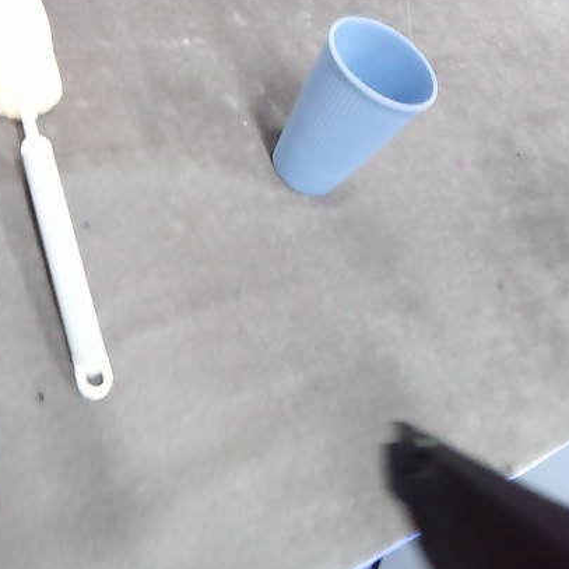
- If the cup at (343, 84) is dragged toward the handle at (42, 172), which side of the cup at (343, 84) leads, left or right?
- left
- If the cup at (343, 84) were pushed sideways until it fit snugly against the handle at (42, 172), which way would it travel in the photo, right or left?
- left
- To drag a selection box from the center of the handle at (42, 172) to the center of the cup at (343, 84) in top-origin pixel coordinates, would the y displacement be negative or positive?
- negative
